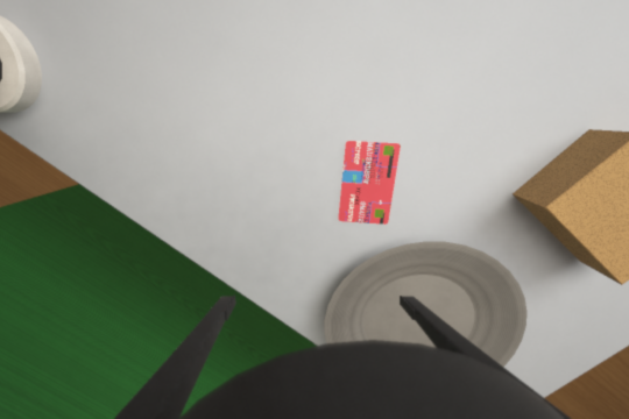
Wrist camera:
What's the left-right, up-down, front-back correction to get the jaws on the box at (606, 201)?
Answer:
25.2 centimetres right; 3.9 centimetres up; 10.6 centimetres forward
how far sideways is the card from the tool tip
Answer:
6.4 centimetres right
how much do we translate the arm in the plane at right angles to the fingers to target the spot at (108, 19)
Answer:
18.3 centimetres left; 20.5 centimetres up
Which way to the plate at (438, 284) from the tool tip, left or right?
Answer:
right
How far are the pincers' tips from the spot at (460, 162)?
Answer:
around 22.9 centimetres
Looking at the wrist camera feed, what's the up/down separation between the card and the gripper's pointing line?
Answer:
5.5 centimetres up
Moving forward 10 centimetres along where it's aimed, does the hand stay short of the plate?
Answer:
yep
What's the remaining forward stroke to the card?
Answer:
around 16.3 centimetres
